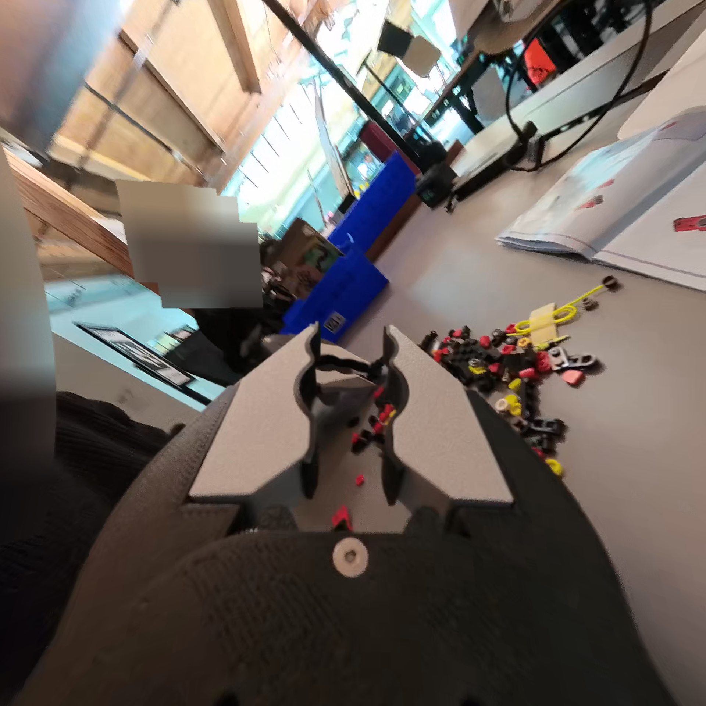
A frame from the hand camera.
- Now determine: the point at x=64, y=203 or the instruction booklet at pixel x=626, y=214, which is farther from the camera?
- The point at x=64, y=203
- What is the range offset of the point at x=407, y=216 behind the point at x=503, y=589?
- About 76.1 centimeters
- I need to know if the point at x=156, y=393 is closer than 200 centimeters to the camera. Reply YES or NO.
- NO
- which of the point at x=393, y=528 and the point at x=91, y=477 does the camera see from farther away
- The point at x=91, y=477
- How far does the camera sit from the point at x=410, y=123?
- About 466.0 centimeters
